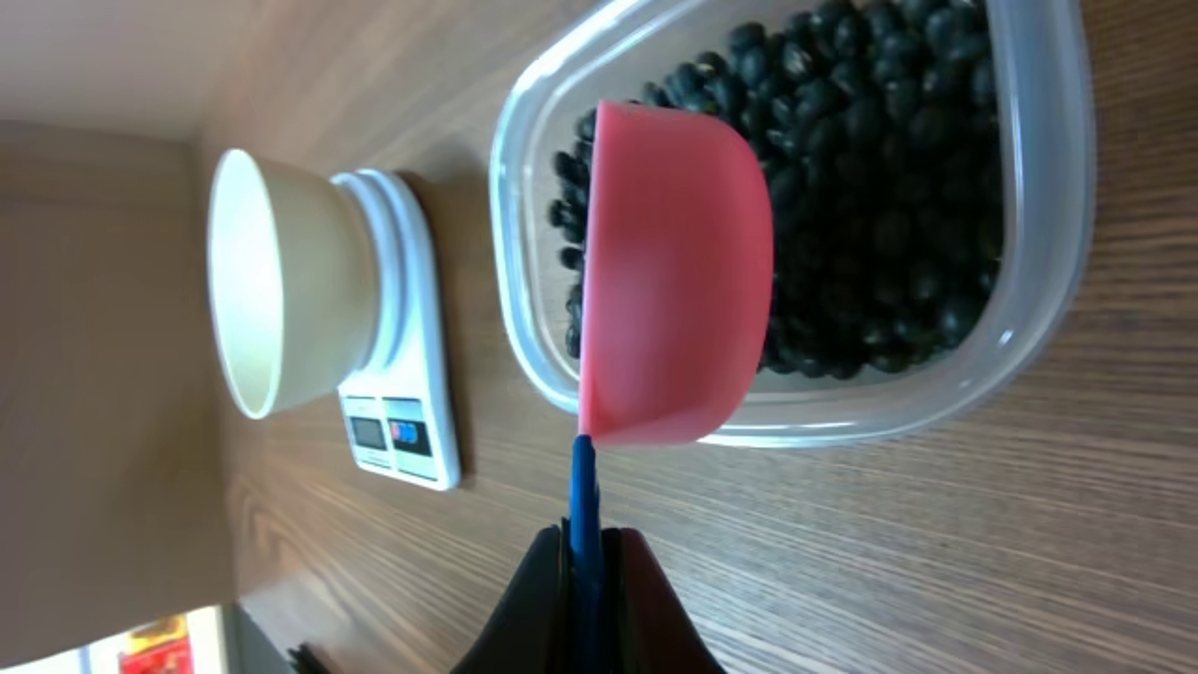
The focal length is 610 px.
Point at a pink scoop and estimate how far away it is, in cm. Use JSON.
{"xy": [680, 231], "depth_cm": 10.9}
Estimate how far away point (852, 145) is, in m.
0.140
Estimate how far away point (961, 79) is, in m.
0.125
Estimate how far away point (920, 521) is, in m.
0.186
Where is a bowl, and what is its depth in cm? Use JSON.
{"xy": [292, 268], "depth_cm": 32.3}
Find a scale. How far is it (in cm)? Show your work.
Pixel: (394, 394)
Edge pixels: (368, 171), (404, 480)
Span in pixels = sqrt((404 - 368)^2 + (480 - 171)^2) = 311 px
Actual span ≈ 21.2 cm
Distance from the camera = focal length * actual span / span in pixels = 610 * 21.2 / 311 = 41.6 cm
